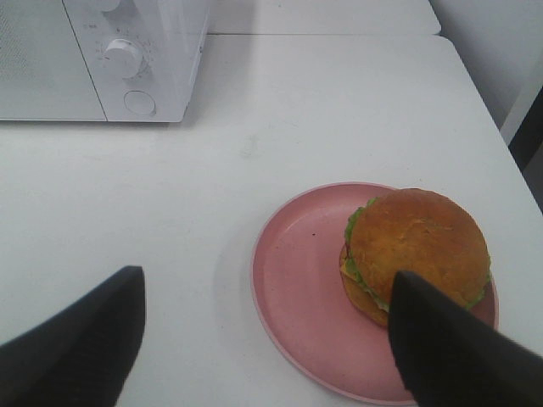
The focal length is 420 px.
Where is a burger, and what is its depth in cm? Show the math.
Location: (416, 253)
Edge pixels: (340, 269), (483, 238)
Size in pixels = √((483 - 340)² + (269 - 238)²) = 146 px
Real size ≈ 11.1 cm
Distance = focal length · real size / size in pixels = 420 · 11.1 / 146 = 31.9 cm
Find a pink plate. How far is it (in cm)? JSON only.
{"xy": [298, 287], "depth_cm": 37.9}
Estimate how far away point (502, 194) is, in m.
0.458
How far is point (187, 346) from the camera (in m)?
0.351
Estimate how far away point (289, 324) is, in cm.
35.6
